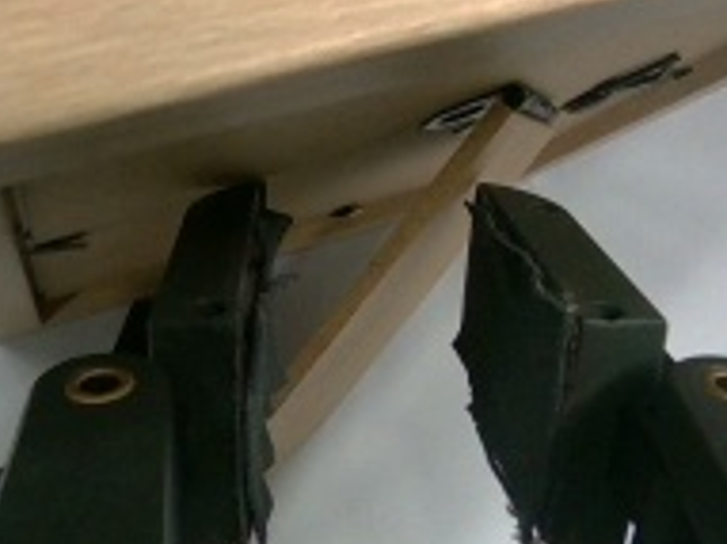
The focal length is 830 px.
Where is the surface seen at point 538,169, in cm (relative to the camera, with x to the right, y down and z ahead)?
(4.0, -2.4, 19.2)

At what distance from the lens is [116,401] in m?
0.065

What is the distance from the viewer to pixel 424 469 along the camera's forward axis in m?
0.155

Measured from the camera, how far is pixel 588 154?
198mm

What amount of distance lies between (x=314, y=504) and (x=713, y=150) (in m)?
0.133

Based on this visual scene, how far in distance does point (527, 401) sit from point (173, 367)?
0.115 ft

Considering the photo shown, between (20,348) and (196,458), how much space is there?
3.62 inches

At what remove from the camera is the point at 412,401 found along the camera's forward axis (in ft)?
0.529

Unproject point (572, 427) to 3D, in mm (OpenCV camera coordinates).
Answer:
(18, 14, 76)

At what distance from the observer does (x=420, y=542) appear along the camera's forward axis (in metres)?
0.149

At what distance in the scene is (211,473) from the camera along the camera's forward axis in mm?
73

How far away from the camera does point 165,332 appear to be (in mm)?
69

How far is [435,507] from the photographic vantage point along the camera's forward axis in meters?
0.152

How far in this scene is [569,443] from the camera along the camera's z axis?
0.076 meters

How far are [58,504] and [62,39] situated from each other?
0.031m

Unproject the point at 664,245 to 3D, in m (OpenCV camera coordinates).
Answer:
(0.067, -0.006, 0.191)

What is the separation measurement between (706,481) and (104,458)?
0.143 feet
